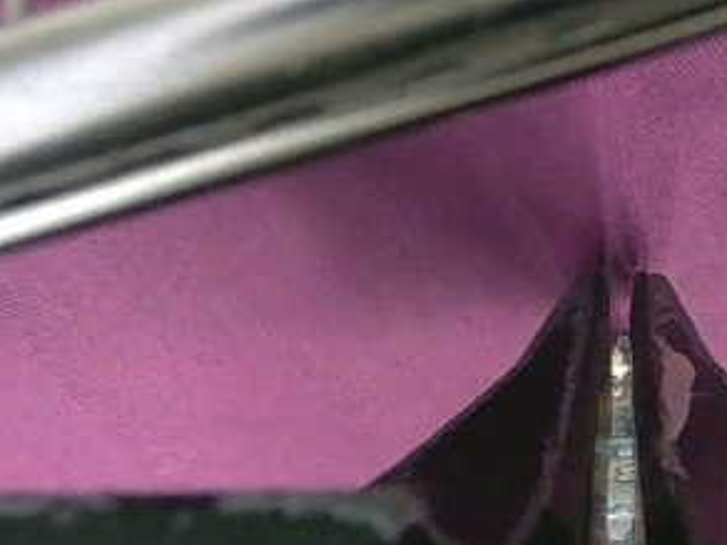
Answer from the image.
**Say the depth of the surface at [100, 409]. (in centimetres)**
16.6 centimetres

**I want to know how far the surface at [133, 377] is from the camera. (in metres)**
0.160 metres

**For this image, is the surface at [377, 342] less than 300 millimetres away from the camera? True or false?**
True

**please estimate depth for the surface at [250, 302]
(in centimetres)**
14.7 centimetres

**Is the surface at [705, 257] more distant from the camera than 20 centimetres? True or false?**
False

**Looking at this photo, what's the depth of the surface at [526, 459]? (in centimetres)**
8.5 centimetres

